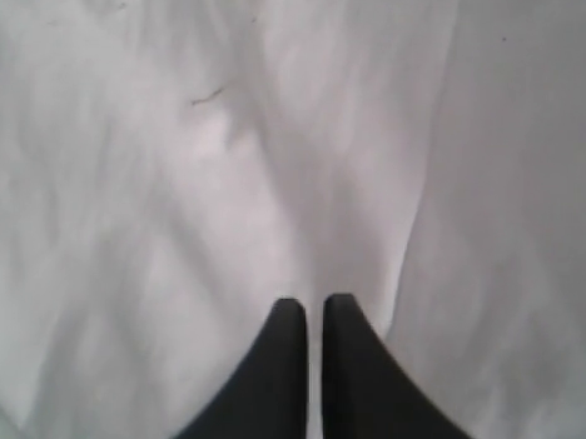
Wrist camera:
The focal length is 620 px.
Judging by eye, the surface at (447, 258) is 7.8 inches from the camera.
The surface at (213, 345) appears at a camera distance of 8.8 inches.
The actual distance between the surface at (104, 437) and the surface at (132, 393) is close to 0.8 inches.
Weighing the surface at (148, 43) against the surface at (487, 427) for camera distance, the nearer is the surface at (487, 427).
Between the surface at (132, 393) and the surface at (463, 28), the one lying at greater depth is the surface at (132, 393).
From where the picture was taken, the surface at (104, 437) is about 9.3 inches away.
The distance from the surface at (148, 43) to the surface at (447, 258) is 5.4 inches.
